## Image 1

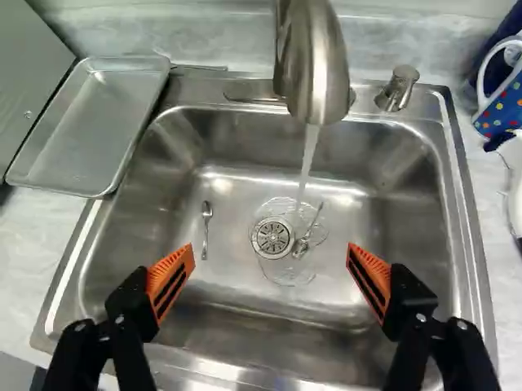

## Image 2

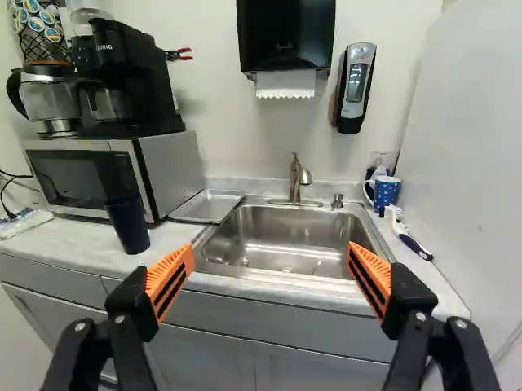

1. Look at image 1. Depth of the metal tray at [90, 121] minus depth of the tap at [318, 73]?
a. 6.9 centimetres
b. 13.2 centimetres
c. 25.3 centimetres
c. 25.3 centimetres
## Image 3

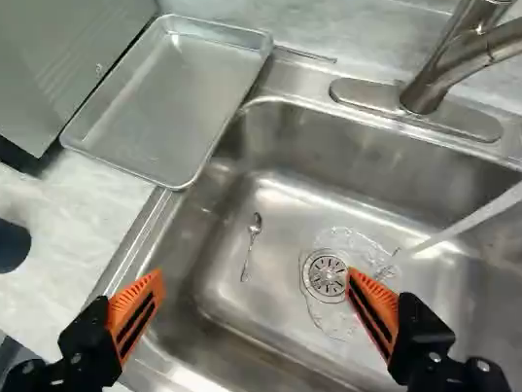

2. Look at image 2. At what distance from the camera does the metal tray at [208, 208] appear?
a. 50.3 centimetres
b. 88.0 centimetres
b. 88.0 centimetres
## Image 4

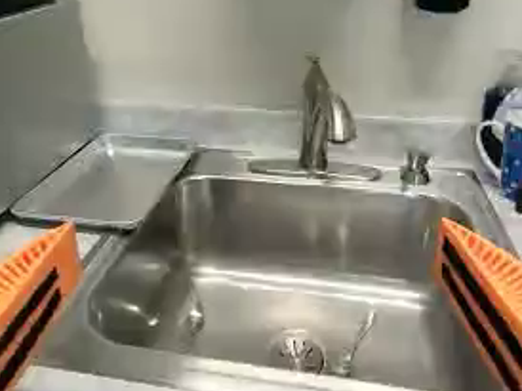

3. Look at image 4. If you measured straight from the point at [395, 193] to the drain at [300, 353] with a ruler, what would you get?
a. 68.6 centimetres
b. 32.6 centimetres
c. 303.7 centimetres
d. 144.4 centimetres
b. 32.6 centimetres
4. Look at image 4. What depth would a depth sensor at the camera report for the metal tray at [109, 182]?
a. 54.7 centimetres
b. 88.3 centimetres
b. 88.3 centimetres
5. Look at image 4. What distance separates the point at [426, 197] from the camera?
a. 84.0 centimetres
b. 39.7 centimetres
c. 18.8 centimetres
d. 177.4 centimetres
a. 84.0 centimetres
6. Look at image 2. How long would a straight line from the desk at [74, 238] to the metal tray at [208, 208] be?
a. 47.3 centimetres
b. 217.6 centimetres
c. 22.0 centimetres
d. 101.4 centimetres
a. 47.3 centimetres
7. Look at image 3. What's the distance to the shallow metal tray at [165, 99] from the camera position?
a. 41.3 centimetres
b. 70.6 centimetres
a. 41.3 centimetres
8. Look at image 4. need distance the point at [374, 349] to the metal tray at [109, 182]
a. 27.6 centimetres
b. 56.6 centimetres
b. 56.6 centimetres
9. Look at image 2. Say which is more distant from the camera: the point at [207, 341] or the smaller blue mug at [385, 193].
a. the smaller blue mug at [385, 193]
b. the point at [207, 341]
a. the smaller blue mug at [385, 193]
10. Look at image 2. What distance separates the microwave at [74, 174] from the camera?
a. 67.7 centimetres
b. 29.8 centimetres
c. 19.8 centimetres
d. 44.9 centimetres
a. 67.7 centimetres
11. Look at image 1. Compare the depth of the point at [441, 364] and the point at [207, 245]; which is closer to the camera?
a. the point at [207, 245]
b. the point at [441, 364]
b. the point at [441, 364]
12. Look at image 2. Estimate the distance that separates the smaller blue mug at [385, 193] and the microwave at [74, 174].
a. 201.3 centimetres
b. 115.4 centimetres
b. 115.4 centimetres
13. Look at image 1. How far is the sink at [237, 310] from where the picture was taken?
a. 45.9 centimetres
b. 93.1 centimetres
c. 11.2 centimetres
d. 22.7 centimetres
a. 45.9 centimetres
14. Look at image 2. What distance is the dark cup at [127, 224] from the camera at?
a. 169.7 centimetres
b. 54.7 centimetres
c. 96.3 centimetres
b. 54.7 centimetres
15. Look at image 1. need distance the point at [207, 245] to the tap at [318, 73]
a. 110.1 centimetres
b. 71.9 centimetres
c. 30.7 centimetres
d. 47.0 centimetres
d. 47.0 centimetres
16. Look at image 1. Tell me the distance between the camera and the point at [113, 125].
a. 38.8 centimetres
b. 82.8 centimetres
a. 38.8 centimetres
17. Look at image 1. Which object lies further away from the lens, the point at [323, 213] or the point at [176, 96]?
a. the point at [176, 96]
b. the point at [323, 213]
b. the point at [323, 213]
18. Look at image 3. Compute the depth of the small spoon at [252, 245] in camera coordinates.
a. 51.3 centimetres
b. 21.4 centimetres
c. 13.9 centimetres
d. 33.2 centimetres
a. 51.3 centimetres
